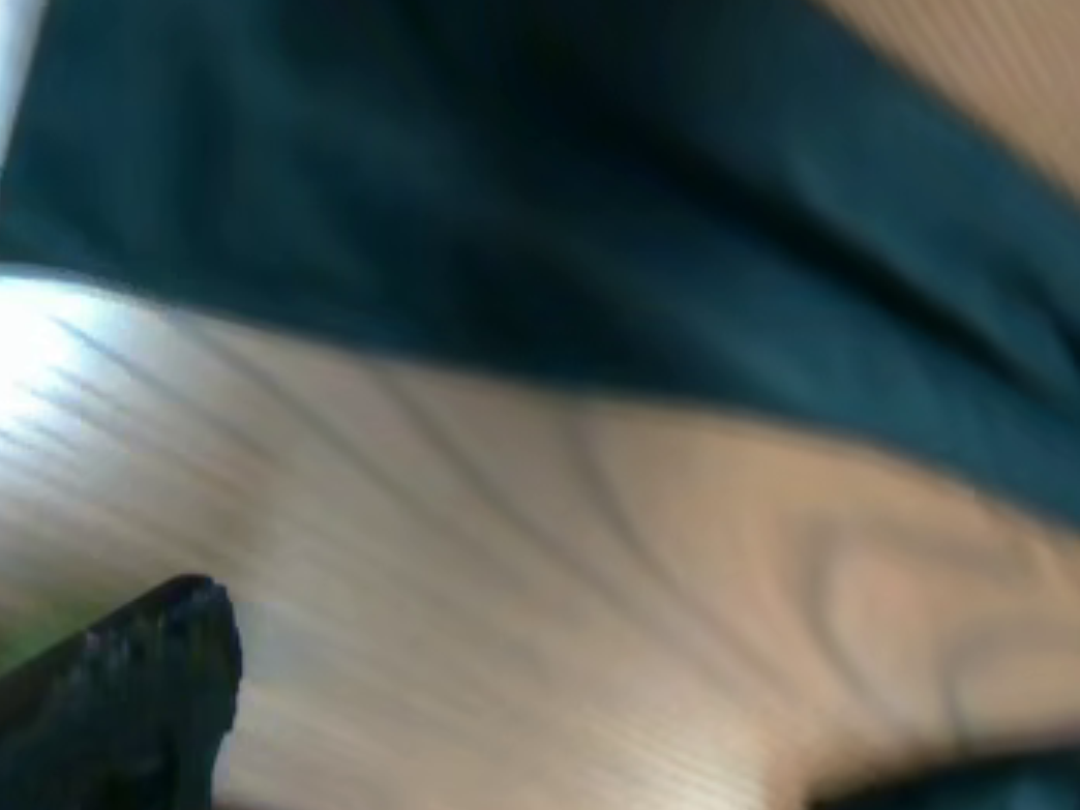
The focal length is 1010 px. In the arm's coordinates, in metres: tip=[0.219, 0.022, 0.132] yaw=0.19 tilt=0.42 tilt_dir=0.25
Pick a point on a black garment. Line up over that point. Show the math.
Black garment: at (445, 122)
Where the gripper would land: (400, 163)
Gap right in the image ~ 0.011 m
Gap up in the image ~ 0.008 m
Image right, in the arm's axes = (cos(yaw), sin(yaw)) = (cos(0.19), sin(0.19)) = (0.982, 0.189)
Image up, in the arm's axes = (-sin(yaw), cos(yaw)) = (-0.189, 0.982)
Move = gap right * image right + gap up * image up = 0.011 * (0.982, 0.189) + 0.008 * (-0.189, 0.982) = (0.009, 0.010) m
New position = tip + move = (0.219, 0.022) + (0.009, 0.010) = (0.228, 0.032) m
Length of the move = sqrt(0.009**2 + 0.010**2) = 0.013 m
Lined up to begin with (within 0.02 m)? 0.013 < 0.02, so yes
